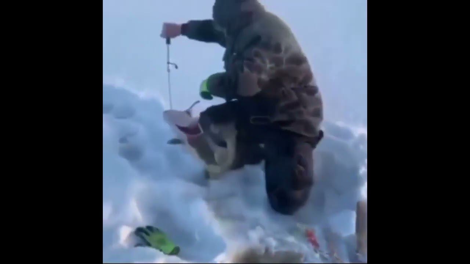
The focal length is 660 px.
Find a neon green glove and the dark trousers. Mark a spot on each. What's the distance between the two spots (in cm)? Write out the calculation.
Neon green glove: pixel (157, 240), depth ≈ 328.8 cm
Dark trousers: pixel (273, 153), depth ≈ 342.0 cm
Gap across the image ≈ 72.6 cm
Depth gap = 342.0 - 328.8 = 13.2 cm
Straight-line distance = √(gap across the image² + depth gap²) = √(72.6² + 13.2²) = 73.8 cm
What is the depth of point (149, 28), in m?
3.568
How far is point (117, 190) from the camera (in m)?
3.382
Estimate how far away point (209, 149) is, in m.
3.517
